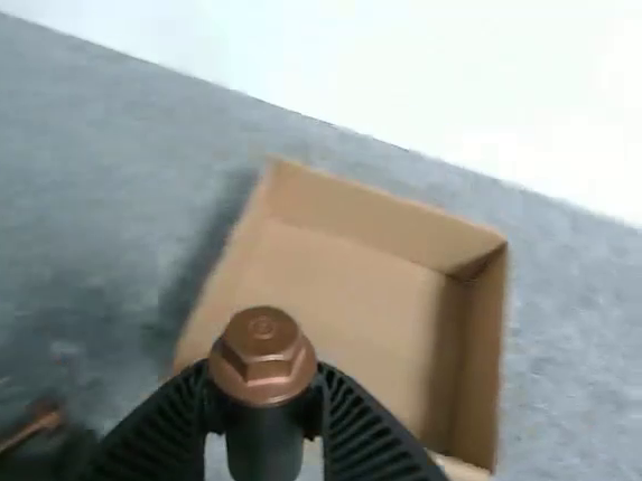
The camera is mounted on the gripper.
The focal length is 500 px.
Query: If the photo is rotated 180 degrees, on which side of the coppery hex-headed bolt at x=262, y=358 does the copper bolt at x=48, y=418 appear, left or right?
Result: right
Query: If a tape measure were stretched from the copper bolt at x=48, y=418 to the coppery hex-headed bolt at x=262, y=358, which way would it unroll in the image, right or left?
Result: right
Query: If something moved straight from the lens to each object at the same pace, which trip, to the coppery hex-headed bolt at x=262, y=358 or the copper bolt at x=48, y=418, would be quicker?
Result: the coppery hex-headed bolt
